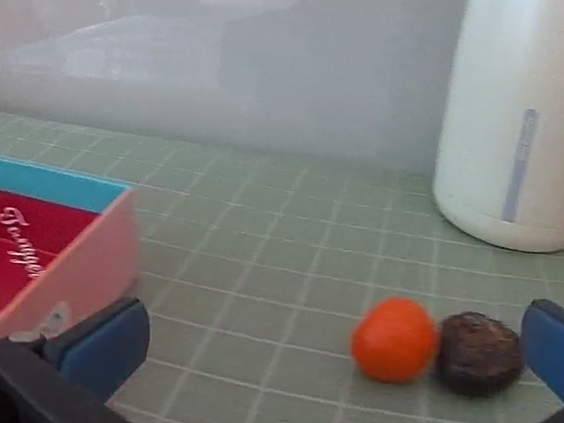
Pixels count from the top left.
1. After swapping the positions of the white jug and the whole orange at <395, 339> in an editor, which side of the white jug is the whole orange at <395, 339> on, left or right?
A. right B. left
A. right
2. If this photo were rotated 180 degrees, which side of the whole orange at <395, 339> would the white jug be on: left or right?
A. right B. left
B. left
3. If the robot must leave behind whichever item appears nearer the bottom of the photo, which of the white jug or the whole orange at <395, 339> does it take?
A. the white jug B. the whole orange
A. the white jug
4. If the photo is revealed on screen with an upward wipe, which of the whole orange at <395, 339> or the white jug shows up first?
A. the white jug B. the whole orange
B. the whole orange
